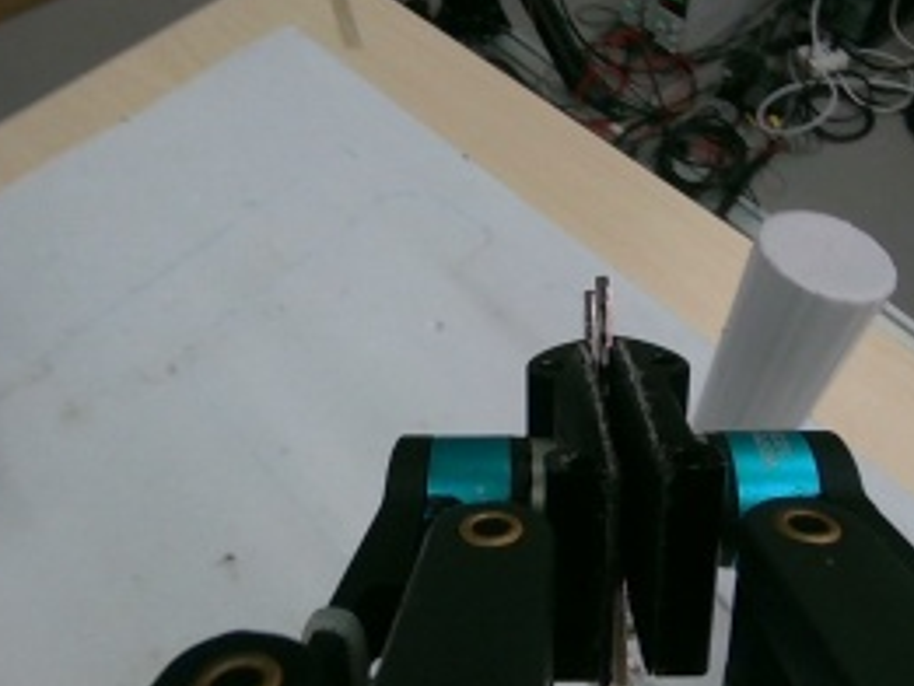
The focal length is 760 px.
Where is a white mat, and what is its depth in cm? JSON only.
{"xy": [131, 362], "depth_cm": 41.4}
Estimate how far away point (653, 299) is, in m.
0.410
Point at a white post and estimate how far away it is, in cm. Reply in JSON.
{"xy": [796, 316], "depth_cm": 11.0}
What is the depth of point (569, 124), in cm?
49.4
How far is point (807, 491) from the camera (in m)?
0.081
